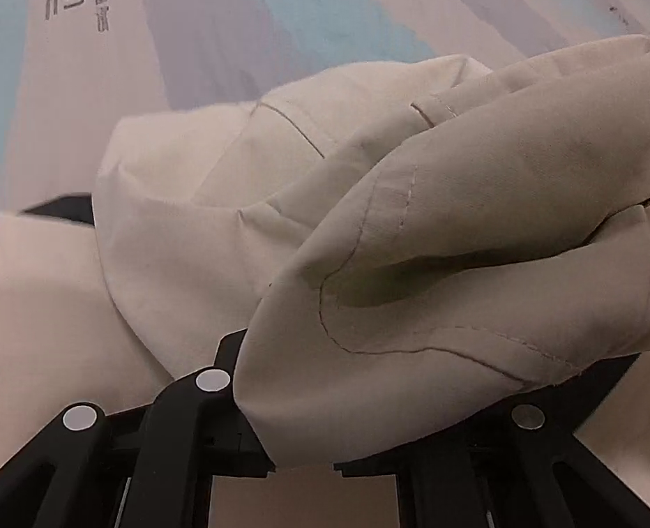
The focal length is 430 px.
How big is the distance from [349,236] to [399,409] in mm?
29

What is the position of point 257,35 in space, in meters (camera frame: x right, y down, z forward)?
(-0.067, -0.227, 0.386)

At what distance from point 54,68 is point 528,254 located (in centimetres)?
42.1

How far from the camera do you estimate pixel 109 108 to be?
30.7 centimetres

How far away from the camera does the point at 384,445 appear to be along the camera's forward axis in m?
0.067

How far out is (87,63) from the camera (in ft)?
1.076

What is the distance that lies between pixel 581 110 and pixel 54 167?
32.3 centimetres

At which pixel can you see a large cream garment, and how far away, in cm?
[446, 229], 6.8 cm

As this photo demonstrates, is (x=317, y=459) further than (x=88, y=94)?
No

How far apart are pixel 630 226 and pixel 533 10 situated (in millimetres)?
660

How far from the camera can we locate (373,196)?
0.070 metres

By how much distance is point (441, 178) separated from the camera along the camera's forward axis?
2.64 inches

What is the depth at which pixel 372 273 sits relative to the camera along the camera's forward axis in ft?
0.245

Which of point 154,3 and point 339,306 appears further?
point 154,3

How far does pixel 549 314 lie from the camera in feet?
0.206

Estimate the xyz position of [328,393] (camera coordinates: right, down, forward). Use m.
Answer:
(0.001, 0.022, 0.072)

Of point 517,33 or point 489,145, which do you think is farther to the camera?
point 517,33

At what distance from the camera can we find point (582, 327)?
2.40 inches
